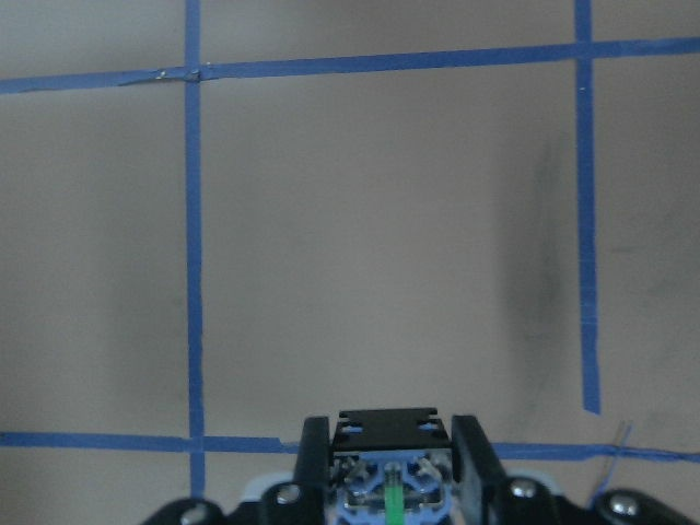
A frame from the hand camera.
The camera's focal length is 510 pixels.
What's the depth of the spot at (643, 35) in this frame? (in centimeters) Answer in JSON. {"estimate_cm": 29.4}
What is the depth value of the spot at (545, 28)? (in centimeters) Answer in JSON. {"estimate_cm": 30.0}
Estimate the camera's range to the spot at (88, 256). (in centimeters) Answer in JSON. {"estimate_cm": 33.2}
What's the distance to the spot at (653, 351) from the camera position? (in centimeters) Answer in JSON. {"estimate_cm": 29.6}
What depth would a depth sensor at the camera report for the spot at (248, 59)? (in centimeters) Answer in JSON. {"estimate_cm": 31.9}
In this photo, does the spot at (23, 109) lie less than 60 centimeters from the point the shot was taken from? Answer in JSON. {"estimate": true}
